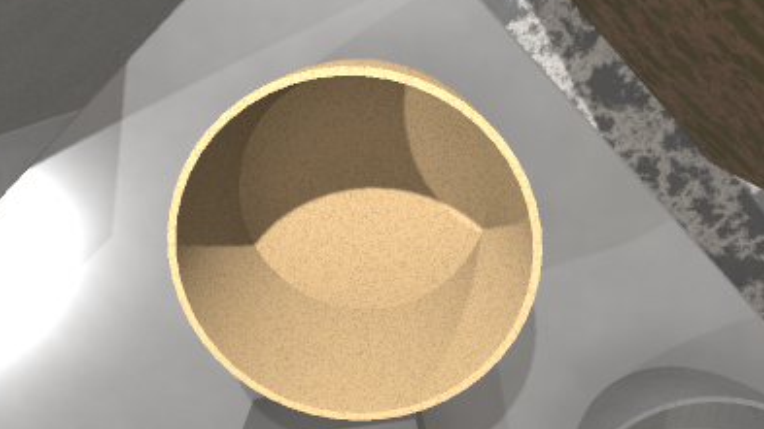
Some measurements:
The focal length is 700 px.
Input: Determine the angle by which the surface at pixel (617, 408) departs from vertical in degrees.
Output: Approx. 10°.
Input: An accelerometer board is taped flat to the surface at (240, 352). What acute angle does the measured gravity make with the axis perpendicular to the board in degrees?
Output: Approx. 89°.
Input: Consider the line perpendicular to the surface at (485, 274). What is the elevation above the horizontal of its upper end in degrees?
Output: Approx. 4°.
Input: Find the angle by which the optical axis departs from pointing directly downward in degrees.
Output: Approx. 17°.
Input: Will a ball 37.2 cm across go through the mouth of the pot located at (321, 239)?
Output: Nope.
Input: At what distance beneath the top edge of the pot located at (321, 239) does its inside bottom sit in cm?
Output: Approx. 13.4 cm.
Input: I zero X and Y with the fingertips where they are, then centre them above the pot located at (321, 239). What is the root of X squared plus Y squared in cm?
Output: Approx. 3.0 cm.
